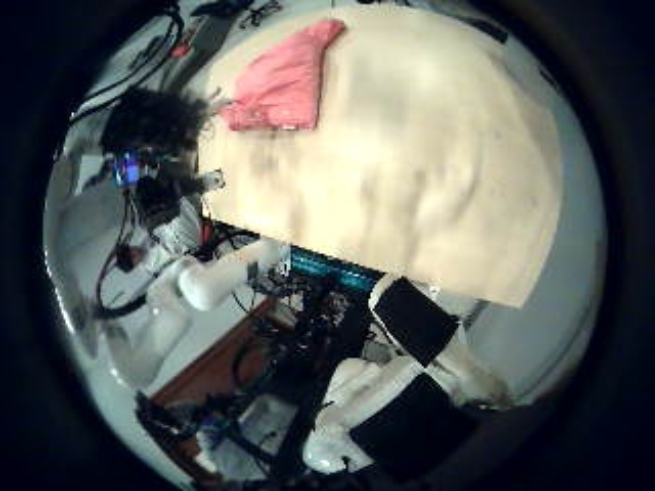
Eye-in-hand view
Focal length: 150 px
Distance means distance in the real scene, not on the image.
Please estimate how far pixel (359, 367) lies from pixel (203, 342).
That's roughly 165.0 centimeters.
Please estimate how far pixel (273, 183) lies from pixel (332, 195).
That's roughly 17.7 centimeters.
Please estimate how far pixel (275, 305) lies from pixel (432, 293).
That's roughly 176.7 centimeters.
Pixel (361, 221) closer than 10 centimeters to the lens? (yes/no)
no
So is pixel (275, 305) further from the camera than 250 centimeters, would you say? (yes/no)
no
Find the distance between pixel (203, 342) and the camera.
103.6 centimeters from the camera.
